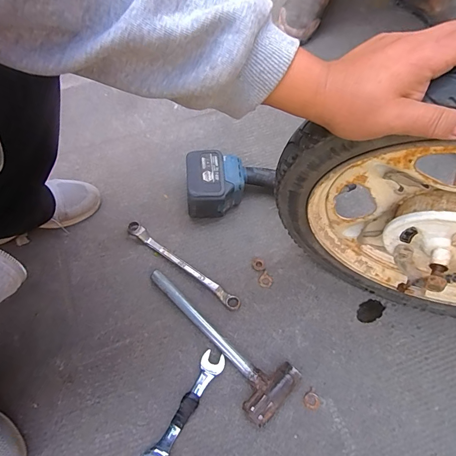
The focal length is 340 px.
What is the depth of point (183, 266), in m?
0.603
